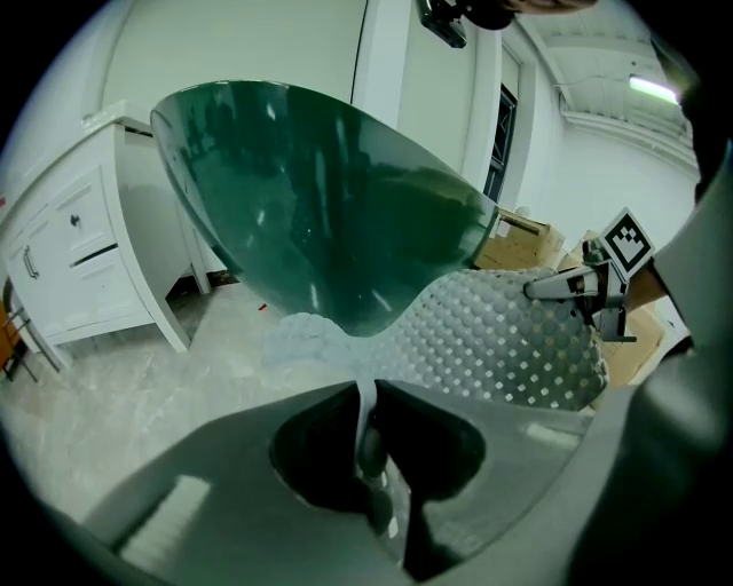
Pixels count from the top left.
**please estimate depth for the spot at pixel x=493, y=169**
Roughly 141.4 centimeters from the viewpoint.

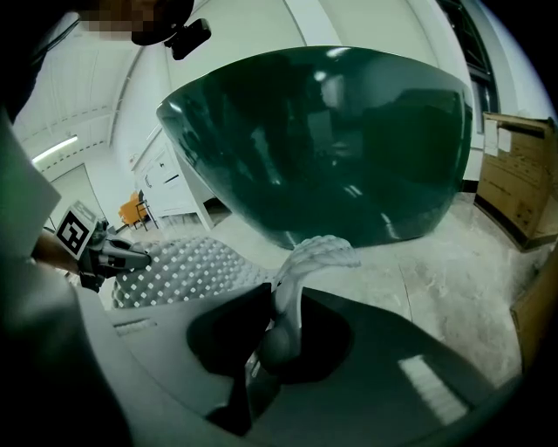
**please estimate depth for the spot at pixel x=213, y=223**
Roughly 97.1 centimeters from the viewpoint.

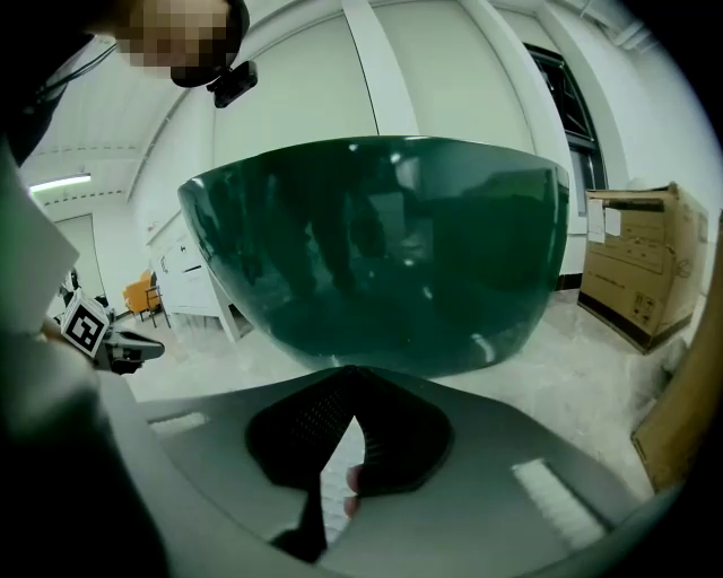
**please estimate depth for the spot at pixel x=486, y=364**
Roughly 39.5 centimeters from the viewpoint.

